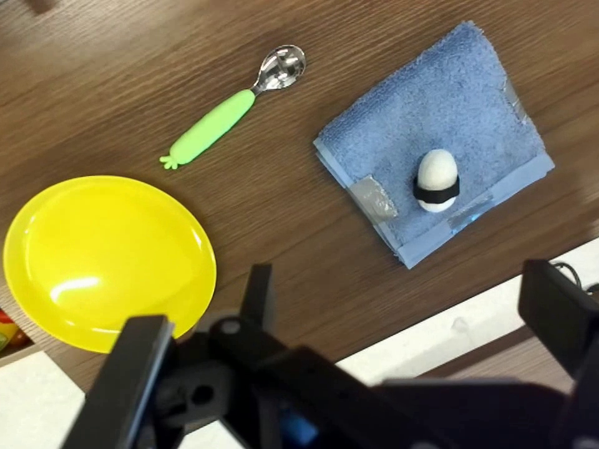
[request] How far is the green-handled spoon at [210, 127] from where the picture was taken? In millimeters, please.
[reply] 392mm
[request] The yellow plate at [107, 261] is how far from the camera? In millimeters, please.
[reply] 445mm
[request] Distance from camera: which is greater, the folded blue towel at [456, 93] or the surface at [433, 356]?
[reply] The surface at [433, 356]
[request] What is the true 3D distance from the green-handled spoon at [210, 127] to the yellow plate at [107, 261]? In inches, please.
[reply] 7in
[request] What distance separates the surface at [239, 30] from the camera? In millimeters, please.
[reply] 379mm
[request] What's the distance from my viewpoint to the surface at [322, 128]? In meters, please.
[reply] 0.42m
